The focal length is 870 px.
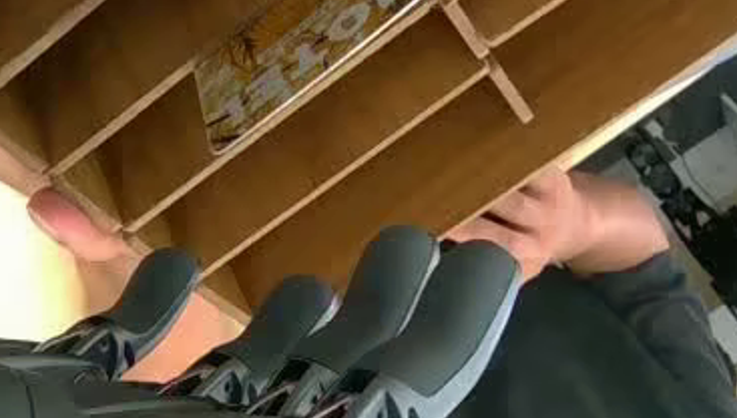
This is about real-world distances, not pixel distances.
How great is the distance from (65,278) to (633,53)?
303 millimetres

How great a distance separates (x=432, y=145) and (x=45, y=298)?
10.44 inches

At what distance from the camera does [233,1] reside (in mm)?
201

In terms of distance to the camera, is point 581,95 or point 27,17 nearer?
point 27,17

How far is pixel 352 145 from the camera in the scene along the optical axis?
9.20 inches

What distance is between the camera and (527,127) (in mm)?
249

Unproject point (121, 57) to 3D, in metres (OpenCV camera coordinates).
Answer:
(-0.061, -0.037, 0.209)

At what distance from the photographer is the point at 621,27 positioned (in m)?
0.248

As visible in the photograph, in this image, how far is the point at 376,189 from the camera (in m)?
0.259

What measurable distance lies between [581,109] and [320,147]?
7.3cm

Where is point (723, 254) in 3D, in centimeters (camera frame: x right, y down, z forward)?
(70.3, 9.0, 178.0)

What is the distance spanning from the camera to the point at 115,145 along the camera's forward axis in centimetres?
23.1

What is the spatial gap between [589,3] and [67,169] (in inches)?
5.98

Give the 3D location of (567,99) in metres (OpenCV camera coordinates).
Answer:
(0.055, -0.031, 0.247)

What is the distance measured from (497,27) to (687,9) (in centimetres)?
6.0

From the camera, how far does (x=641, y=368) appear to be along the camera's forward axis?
2.379 feet

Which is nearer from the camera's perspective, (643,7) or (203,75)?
(203,75)

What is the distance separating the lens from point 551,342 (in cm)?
73.3

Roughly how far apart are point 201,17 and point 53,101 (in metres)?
0.045

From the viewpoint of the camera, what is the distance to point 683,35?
24.3cm

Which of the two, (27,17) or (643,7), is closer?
(27,17)
